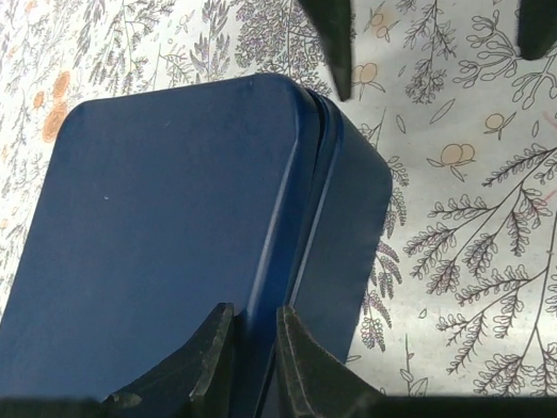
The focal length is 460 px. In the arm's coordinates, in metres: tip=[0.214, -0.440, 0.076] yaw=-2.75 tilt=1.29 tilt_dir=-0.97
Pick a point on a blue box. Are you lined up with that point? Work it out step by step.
Blue box: pixel (215, 201)
Spot straight below the gripper: (255, 312)
Gap right in the picture ≈ -0.017 m
Gap up in the picture ≈ 0.044 m
Picture right, in the arm's axes = (cos(yaw), sin(yaw)) = (cos(-2.75), sin(-2.75)) = (-0.924, -0.382)
Picture up, in the arm's axes = (-sin(yaw), cos(yaw)) = (0.382, -0.924)
Move = gap right × picture right + gap up × picture up = -0.017 × (-0.924, -0.382) + 0.044 × (0.382, -0.924) = (0.033, -0.034) m
Target = tip + move = (0.214, -0.440) + (0.033, -0.034) = (0.247, -0.474) m
Length of the move = √(0.033² + (-0.034)²) = 0.047 m
Lined up (within 0.02 m)? 0.047 ≥ 0.02, so no
